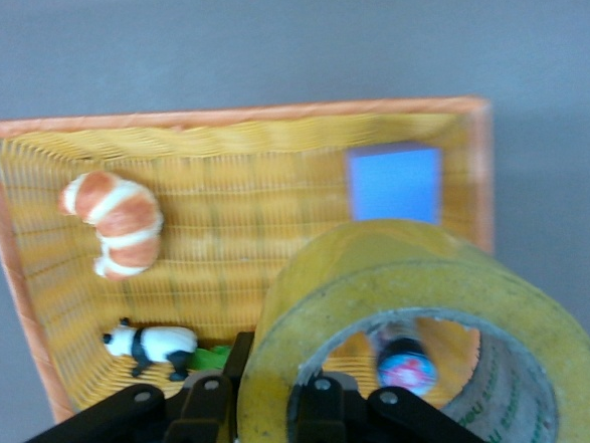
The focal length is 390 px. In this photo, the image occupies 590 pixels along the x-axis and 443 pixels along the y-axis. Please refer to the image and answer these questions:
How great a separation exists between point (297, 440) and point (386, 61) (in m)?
0.321

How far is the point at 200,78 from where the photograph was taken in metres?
0.344

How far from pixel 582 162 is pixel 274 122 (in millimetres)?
285

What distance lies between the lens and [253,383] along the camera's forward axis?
0.116 m

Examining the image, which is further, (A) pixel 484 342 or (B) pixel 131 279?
(B) pixel 131 279

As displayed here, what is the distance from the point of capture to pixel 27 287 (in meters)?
0.339

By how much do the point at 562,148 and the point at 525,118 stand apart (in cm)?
4.6

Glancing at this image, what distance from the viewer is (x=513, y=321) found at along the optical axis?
0.108m

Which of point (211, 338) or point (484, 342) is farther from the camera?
point (211, 338)

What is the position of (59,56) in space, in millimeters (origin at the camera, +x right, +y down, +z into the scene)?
(-207, -145, 343)

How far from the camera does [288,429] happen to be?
119 mm

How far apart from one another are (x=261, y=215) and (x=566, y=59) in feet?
0.982

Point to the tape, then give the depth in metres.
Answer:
(428, 329), 0.373 metres

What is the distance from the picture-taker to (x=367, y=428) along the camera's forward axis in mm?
107

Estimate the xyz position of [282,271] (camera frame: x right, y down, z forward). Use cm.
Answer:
(-0.5, 2.0, 15.4)

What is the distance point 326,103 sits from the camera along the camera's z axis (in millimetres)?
288

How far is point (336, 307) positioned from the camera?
4.31 inches

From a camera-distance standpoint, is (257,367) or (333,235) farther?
(333,235)
